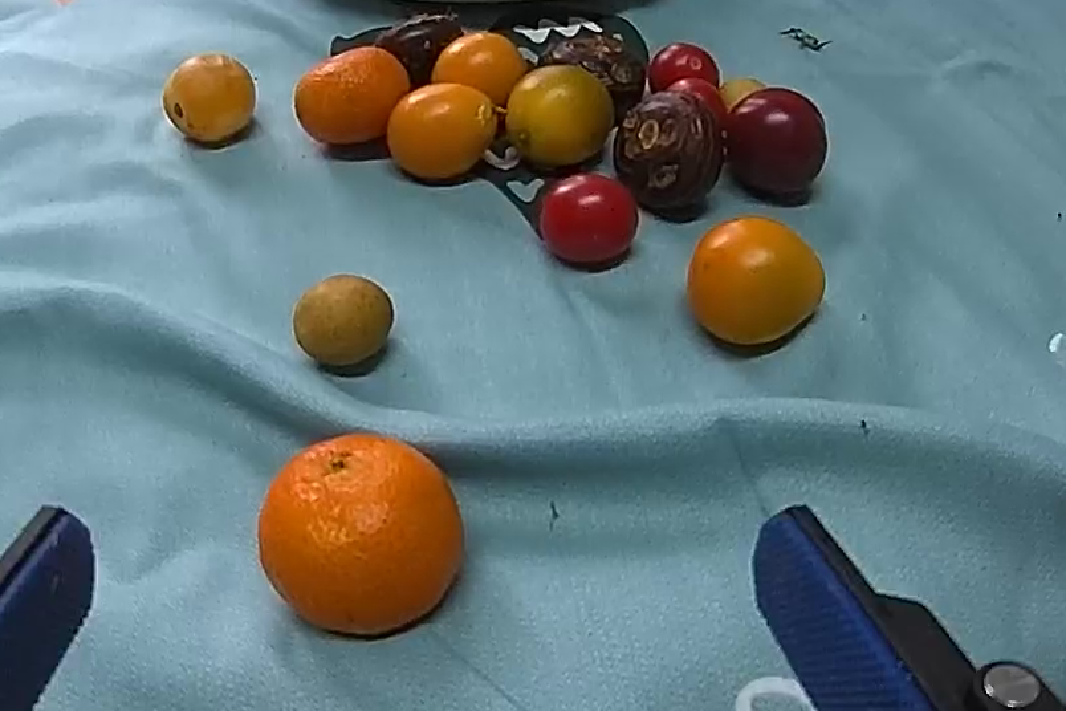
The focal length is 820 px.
Query: Order the red tomato near (585, 219) and the orange near (355, 524) by distance to the camera: which is closest?
Result: the orange
Query: Based on this photo, what's the distance between the red tomato near (585, 219) and the dark brown fruit near (666, 153)? No need to be exact.
Result: 42 millimetres
Query: Ignore everything else; how wide is the orange near (355, 524)? No need to be exact.
Result: 44 millimetres
